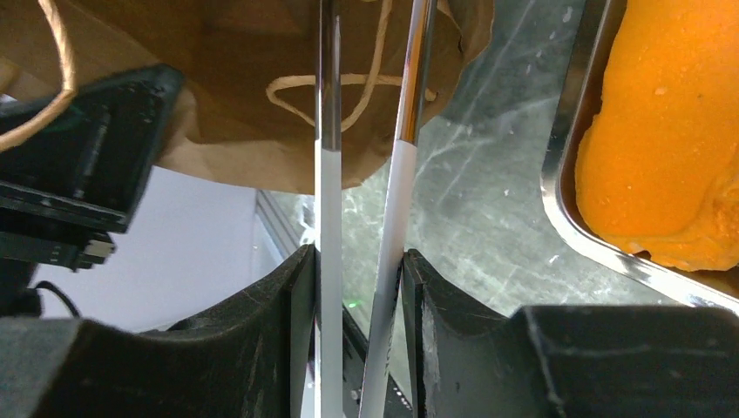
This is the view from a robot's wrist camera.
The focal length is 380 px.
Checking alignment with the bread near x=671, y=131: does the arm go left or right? Right
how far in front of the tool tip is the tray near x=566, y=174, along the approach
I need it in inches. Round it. 2 inches
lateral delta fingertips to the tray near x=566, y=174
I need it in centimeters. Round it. Right by 10 centimeters
